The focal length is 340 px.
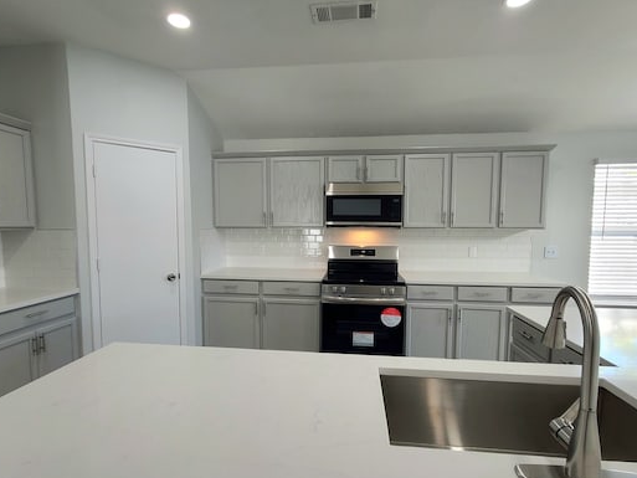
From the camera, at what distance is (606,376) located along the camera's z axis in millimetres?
1096

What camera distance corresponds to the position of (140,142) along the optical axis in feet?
9.02

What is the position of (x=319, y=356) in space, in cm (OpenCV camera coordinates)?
(0, 43, 122)

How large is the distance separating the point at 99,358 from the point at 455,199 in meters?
3.05

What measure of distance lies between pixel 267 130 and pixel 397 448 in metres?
3.40

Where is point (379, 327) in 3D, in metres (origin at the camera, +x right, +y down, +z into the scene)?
(0.53, 0.78, 2.98)

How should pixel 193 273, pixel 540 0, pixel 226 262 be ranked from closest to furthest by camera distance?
pixel 540 0, pixel 193 273, pixel 226 262

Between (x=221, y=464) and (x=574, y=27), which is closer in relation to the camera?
(x=221, y=464)

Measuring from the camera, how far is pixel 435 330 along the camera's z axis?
10.0 feet

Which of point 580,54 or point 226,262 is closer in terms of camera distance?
point 580,54

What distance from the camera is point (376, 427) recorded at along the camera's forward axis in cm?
78

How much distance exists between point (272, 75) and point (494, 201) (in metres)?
2.29

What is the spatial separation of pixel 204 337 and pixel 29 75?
2.43m

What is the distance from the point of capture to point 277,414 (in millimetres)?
832

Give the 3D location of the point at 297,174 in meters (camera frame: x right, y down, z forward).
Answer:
(-0.21, -0.63, 3.45)

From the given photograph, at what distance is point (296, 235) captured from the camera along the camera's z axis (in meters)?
3.76

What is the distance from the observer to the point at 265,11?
2.17m

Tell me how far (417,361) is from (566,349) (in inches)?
32.4

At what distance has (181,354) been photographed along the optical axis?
1.23 meters

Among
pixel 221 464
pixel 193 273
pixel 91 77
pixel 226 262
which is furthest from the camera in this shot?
pixel 226 262

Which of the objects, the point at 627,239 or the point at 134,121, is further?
the point at 627,239

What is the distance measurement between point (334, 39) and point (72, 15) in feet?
5.41

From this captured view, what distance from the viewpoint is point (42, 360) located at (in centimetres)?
223
